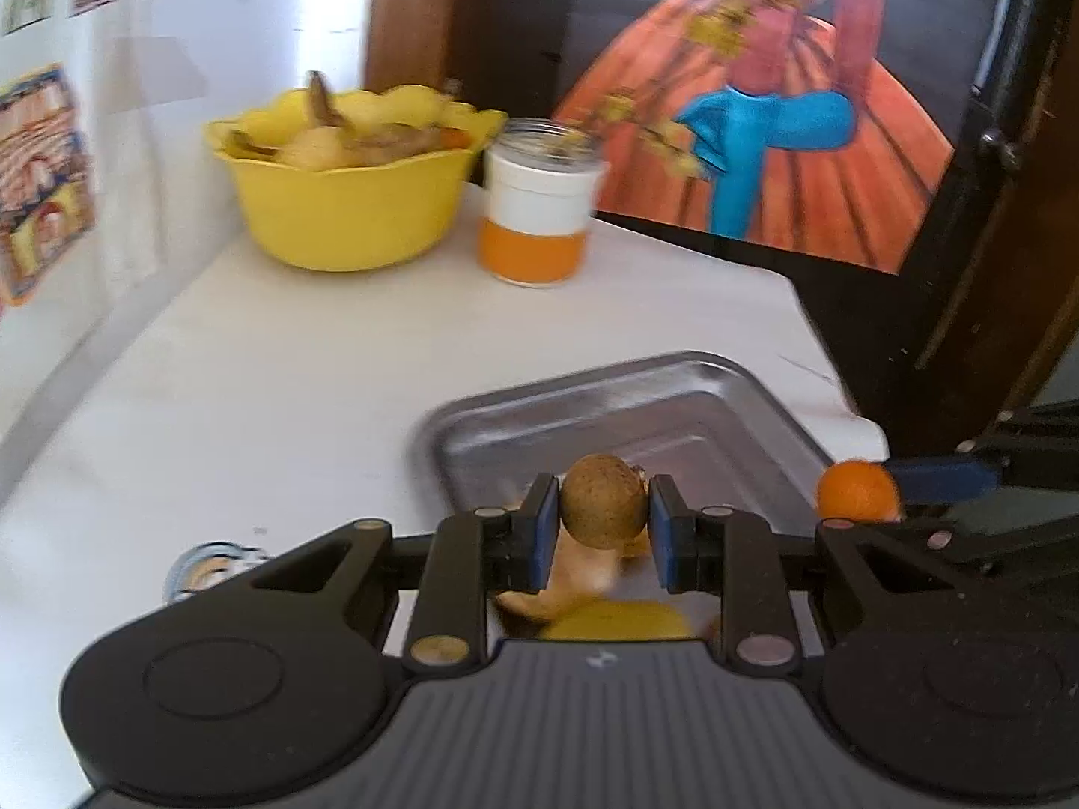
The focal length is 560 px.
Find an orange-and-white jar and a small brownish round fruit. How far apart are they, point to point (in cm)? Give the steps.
Orange-and-white jar: at (546, 171), depth: about 34.0 cm
Small brownish round fruit: at (604, 496), depth: about 14.2 cm
Gap across the image: about 15.8 cm
Depth gap = 34.0 - 14.2 = 19.8 cm
Distance = sqrt(gap across the image^2 + depth gap^2) = sqrt(15.8^2 + 19.8^2) = 25.3 cm
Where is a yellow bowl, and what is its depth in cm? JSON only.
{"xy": [355, 219], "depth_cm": 31.3}
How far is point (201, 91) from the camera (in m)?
0.28
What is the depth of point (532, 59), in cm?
61.5
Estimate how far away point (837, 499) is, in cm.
18.8
